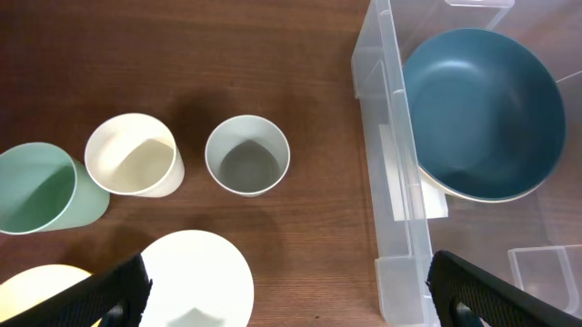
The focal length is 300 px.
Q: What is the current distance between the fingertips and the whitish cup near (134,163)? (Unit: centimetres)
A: The Euclidean distance from the gripper fingertips to the whitish cup near (134,163) is 29.1 cm.
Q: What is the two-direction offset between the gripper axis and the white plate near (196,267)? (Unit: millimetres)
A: To center the white plate near (196,267) on the tool axis, the gripper moves 100 mm to the left and 162 mm down.
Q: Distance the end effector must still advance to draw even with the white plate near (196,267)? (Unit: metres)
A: The along-axis distance from the fingertips to the white plate near (196,267) works out to 0.160 m.
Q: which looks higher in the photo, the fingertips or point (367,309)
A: In the photo, the fingertips appear higher than point (367,309).
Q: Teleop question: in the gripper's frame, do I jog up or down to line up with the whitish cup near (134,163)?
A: In the gripper's own frame, pointing straight at the whitish cup near (134,163) requires the gripper to move down.
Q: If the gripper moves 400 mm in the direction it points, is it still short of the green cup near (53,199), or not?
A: No.
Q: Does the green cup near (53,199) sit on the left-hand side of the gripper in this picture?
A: Yes.
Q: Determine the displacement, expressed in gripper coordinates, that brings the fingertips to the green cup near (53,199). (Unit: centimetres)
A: The TCP reaches the green cup near (53,199) after a tool-frame translation of 25.3 cm to the left, 9.8 cm down and 19.1 cm forward.
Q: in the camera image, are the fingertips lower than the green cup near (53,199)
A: Yes.
